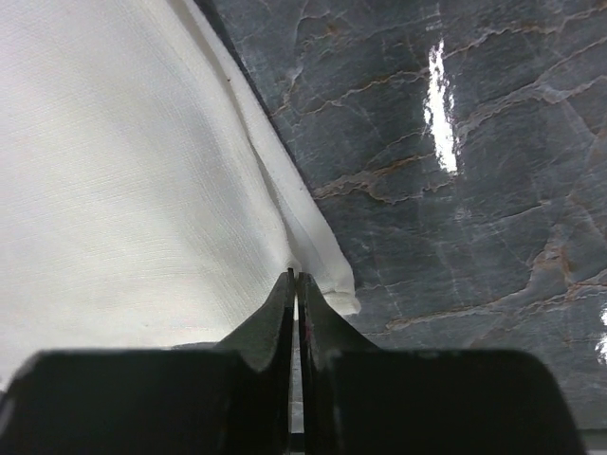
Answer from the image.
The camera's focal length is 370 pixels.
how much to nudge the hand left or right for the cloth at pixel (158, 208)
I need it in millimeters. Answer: It comes to 55 millimeters to the left.
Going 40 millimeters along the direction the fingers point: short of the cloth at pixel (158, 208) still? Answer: No.
